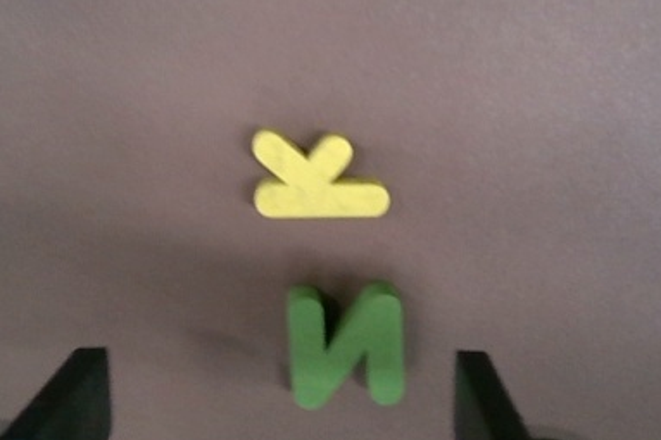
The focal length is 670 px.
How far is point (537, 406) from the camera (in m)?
0.19
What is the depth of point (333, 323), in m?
0.18
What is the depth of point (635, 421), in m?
0.19
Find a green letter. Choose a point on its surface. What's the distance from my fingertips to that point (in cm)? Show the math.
Where the fingertips would meet: at (281, 394), depth ≈ 16.4 cm
Green letter: at (370, 332), depth ≈ 17.4 cm
Forward = object depth - fingertip depth = 17.4 - 16.4 = 1.0 cm
Right of the fingertips ≈ 2.3 cm
Down from the fingertips ≈ -1.3 cm
Distance = sqrt(forward^2 + right^2 + down^2) = sqrt(1.0^2 + 2.3^2 + (-1.3)^2) = 2.8 cm
